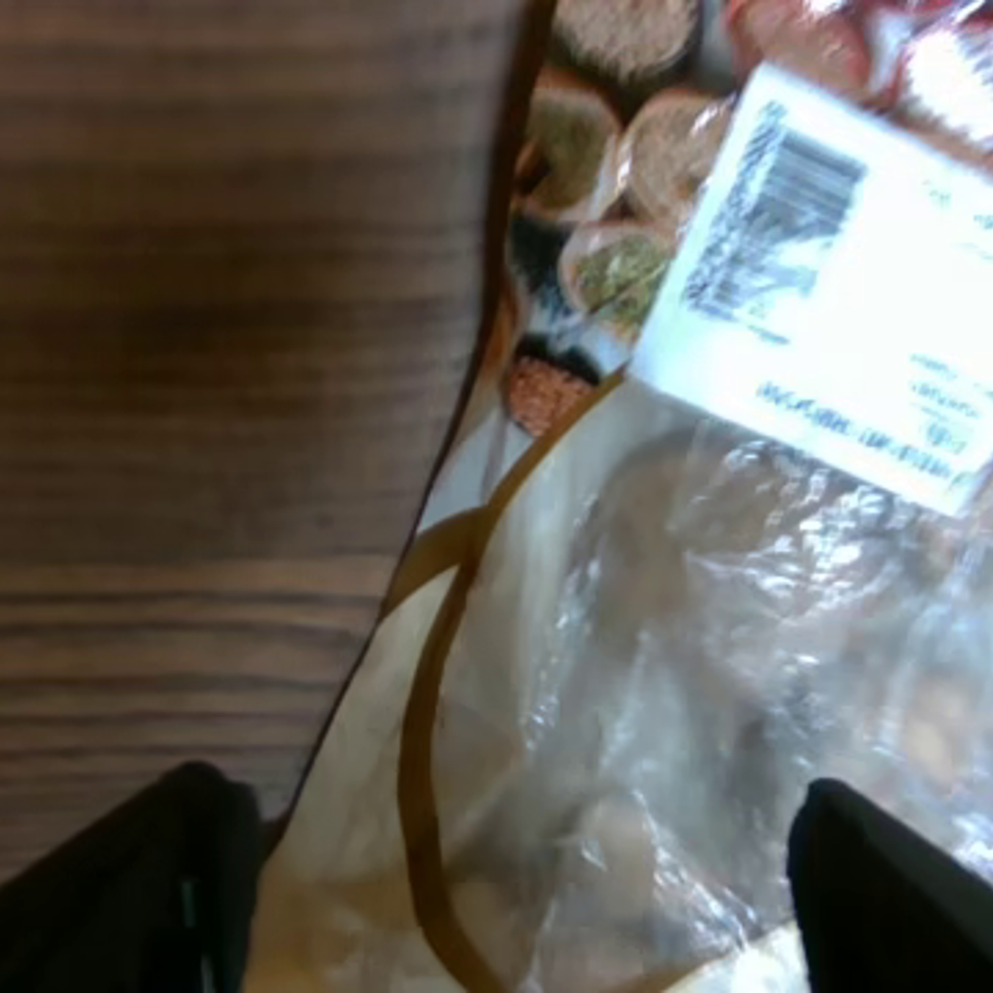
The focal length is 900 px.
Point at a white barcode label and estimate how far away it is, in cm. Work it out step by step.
Position in the image: (870, 307)
Endpoints: (805, 450), (936, 155)
Apparent size = sqrt((936 - 805)^2 + (450 - 155)^2) = 323 px
Real size ≈ 3.8 cm
Distance from the camera = focal length * real size / apparent size = 900 * 3.8 / 323 = 10.6 cm
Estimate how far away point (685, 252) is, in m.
0.11
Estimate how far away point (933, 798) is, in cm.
13.4
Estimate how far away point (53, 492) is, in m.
0.14
